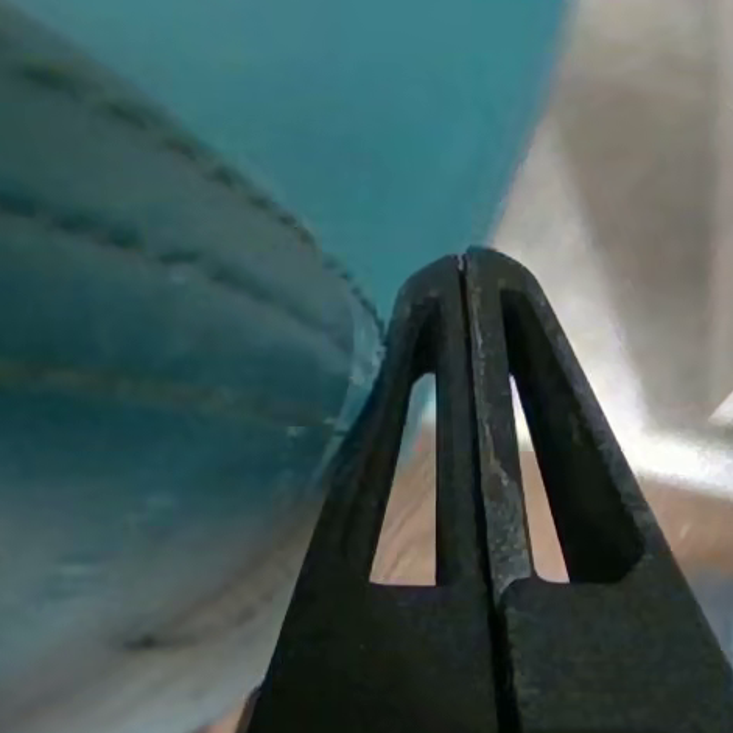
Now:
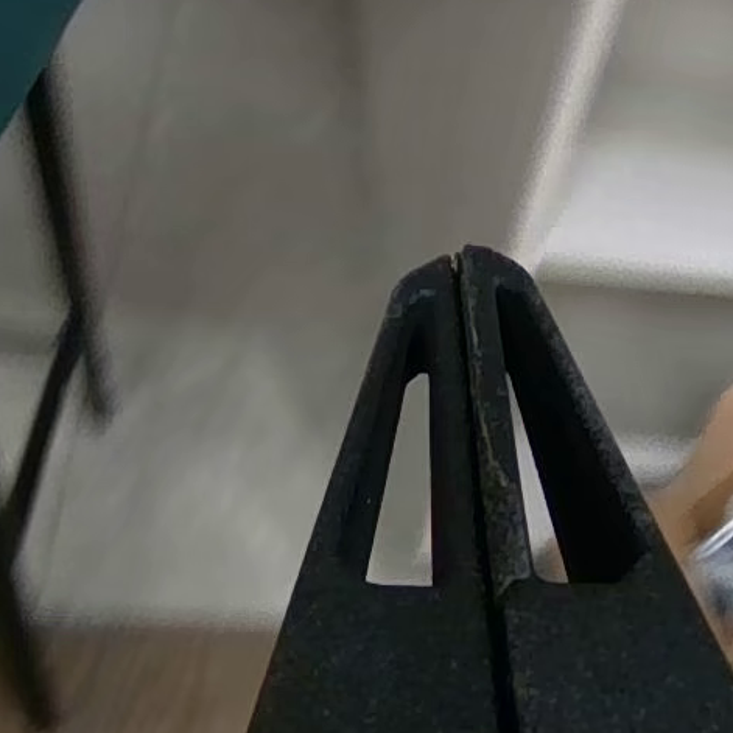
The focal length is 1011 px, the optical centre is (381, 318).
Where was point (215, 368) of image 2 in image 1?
[595, 200]
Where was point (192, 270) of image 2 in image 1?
[589, 81]
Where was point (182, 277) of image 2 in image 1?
[577, 88]
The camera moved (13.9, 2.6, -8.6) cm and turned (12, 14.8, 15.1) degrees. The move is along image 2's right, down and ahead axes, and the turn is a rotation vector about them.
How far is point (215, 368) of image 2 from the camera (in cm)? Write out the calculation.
Match in image 1: (595, 200)
Lens distortion: small
Without the rotation = (595, 200) rotated by (-12, -14.8, -15.1) degrees = (323, 395)
Parallax in x = 323 − 215 = 108 px
Pixels from centre = 323 − 381 = -58 px
Depth = (focal length × move right − pixels from centre × move ahead) / parallax = (1011 × 13.9 − (-58) × (-8.6)) / 108 = (14052.9 − 498.8) / 108 = 13554.1 / 108 = 125.5 cm
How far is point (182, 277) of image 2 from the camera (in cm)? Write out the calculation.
Match in image 1: (577, 88)
Lens distortion: small
Without the rotation = (577, 88) rotated by (-12, -14.8, -15.1) degrees = (277, 296)
Parallax in x = 277 − 182 = 95 px
Pixels from centre = 277 − 381 = -104 px
Depth = (focal length × move right − pixels from centre × move ahead) / parallax = (1011 × 13.9 − (-104) × (-8.6)) / 95 = (14052.9 − 894.4) / 95 = 13158.5 / 95 = 138.5 cm
